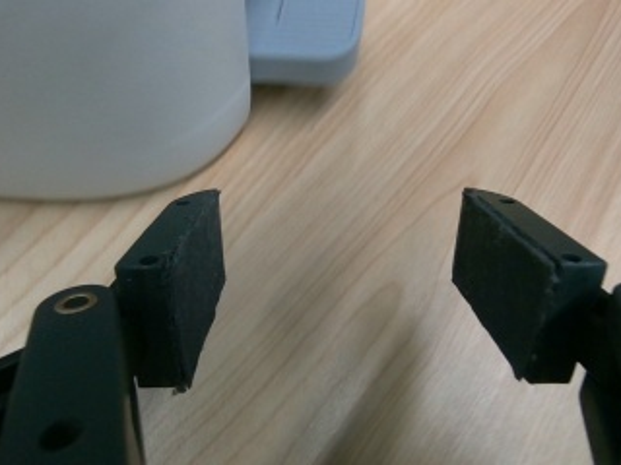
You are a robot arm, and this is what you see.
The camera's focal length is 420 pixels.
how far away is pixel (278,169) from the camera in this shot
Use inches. Approximately 5.8 in.
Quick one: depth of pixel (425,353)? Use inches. Approximately 4.6 in.
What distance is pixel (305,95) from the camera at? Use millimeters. Approximately 164 mm.
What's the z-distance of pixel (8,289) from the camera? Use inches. Approximately 4.9 in.
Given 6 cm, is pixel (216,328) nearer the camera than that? Nope.
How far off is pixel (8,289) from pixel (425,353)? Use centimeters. Approximately 12.3 cm.
